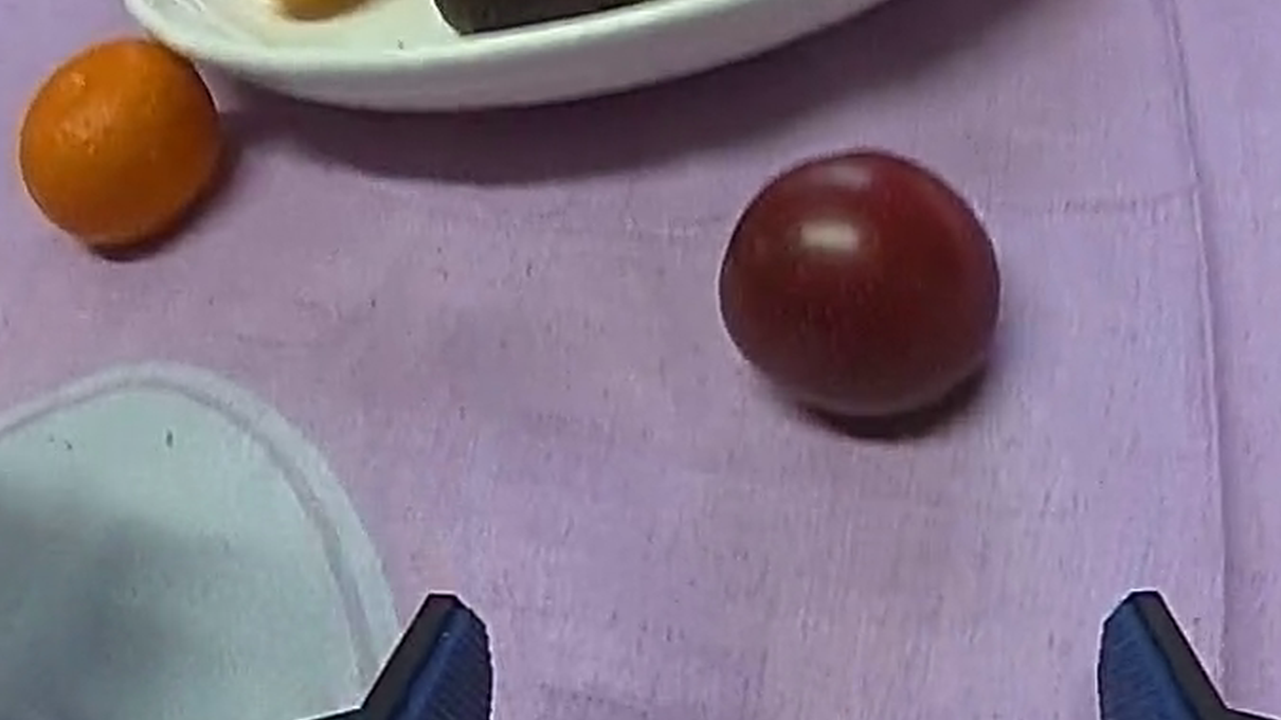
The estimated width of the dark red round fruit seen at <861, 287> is 1.5 inches.
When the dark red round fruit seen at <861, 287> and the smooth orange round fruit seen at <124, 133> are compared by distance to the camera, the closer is the dark red round fruit.
